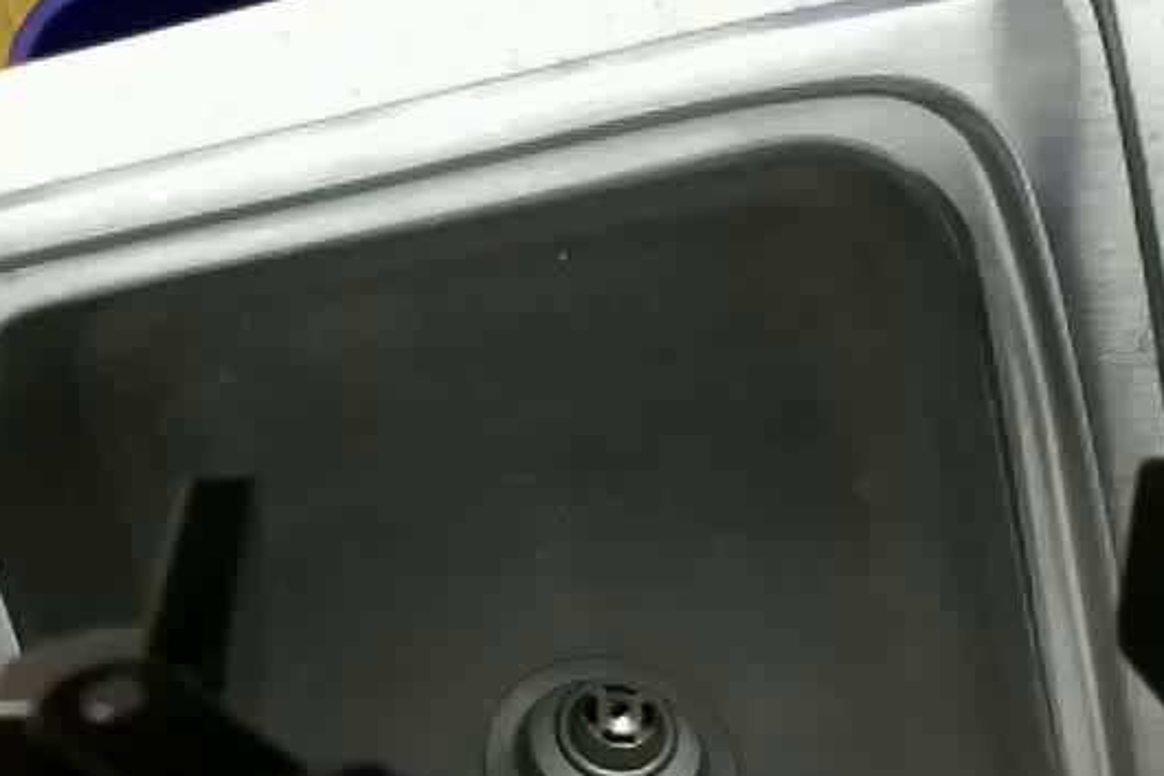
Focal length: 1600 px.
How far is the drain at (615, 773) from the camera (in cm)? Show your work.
Actual size ≈ 10.9 cm
Edge pixels: (488, 773), (734, 773)
Apparent size = 734 − 488 = 246 px
Distance from the camera = focal length × actual size / apparent size = 1600 × 10.9 / 246 = 70.9 cm
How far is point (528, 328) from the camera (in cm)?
65.6
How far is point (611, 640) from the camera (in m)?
0.69
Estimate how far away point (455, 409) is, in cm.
67.4
